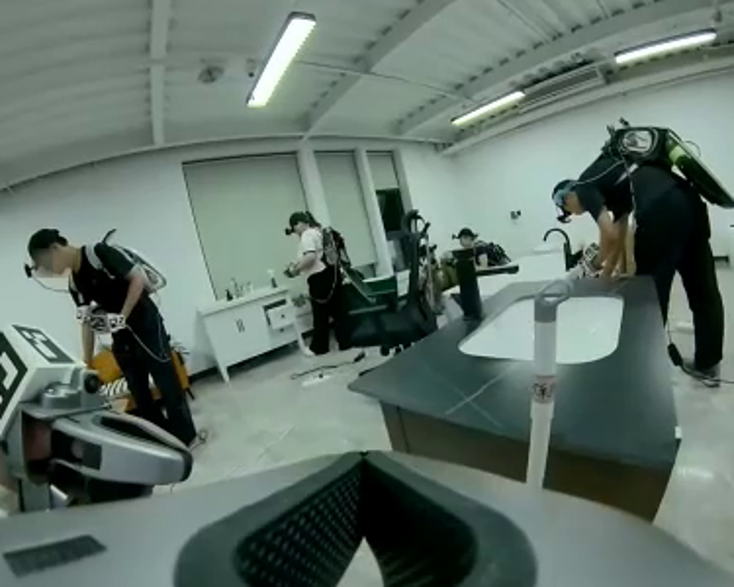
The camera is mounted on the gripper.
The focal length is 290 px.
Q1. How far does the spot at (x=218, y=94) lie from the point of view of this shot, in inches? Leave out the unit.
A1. 96.4

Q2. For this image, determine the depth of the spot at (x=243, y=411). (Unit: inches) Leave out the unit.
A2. 83.3

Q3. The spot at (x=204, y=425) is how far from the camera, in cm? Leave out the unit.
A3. 200.1

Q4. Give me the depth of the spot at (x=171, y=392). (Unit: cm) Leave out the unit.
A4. 167.7

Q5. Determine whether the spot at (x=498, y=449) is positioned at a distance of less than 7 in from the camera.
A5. No.

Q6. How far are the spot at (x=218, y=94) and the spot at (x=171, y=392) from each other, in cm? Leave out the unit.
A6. 272.9

